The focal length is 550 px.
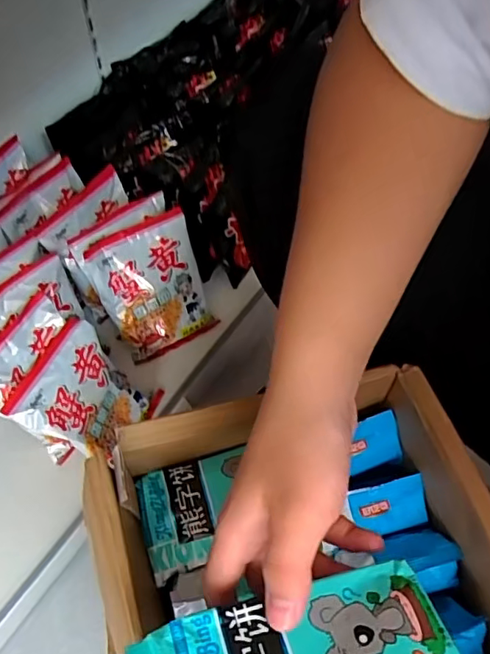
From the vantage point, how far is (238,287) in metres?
0.762

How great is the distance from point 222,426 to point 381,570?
15.6 centimetres

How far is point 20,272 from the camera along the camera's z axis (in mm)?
614

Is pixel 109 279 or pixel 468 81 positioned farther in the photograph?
pixel 109 279

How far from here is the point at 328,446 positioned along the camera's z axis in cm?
25.9

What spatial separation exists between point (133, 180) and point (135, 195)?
22mm

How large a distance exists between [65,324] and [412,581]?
461 mm

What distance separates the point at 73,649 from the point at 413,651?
21.08 inches

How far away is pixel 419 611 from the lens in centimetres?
26.2

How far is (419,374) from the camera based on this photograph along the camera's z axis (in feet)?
1.337

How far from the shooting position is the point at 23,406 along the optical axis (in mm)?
538

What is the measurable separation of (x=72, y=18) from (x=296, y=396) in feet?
2.114

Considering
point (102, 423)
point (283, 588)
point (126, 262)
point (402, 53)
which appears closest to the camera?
point (283, 588)

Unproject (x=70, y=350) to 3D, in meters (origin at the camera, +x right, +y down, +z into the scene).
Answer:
(-0.189, 0.028, 0.583)

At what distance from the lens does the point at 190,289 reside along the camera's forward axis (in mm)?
684

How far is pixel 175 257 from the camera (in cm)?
67.9

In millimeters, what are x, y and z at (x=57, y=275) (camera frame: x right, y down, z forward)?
(-215, -55, 626)

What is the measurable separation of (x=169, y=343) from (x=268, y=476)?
450 mm

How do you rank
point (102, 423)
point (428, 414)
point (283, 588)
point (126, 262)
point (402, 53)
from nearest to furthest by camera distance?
point (283, 588), point (402, 53), point (428, 414), point (102, 423), point (126, 262)

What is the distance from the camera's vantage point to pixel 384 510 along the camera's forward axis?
39.9cm

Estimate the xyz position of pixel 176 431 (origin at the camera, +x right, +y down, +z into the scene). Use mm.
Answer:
(-51, 78, 389)

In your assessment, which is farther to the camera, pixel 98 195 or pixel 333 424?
pixel 98 195

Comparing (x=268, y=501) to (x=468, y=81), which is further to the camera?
(x=468, y=81)
